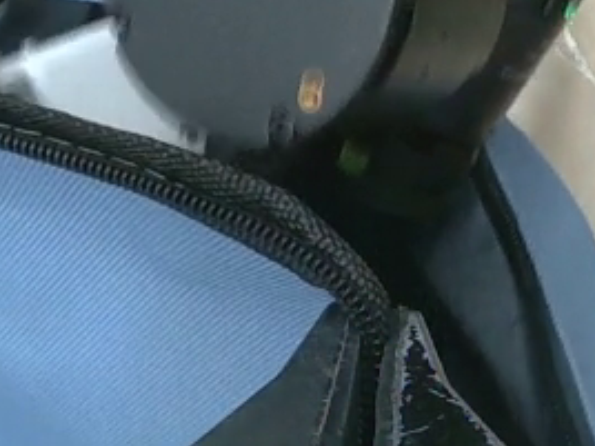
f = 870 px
Q: What's the z-distance of the spot at (394,422) from the camera in centimeters? A rough figure will do. Digits only.
A: 10
Q: What's the z-distance of the spot at (476,23) from the camera in centimeters? A rough figure will do. Digits only.
A: 17
Q: What's the z-distance of the spot at (138,7) from the camera in centimeters? A rough figure will do. Digits only.
A: 15
Q: What's the z-distance of the spot at (391,431) from the camera in centimeters? A rough figure will do. Digits only.
A: 9
Q: What's the z-distance of the spot at (542,189) from the camera in centimeters? A rough figure will do. Digits only.
A: 30
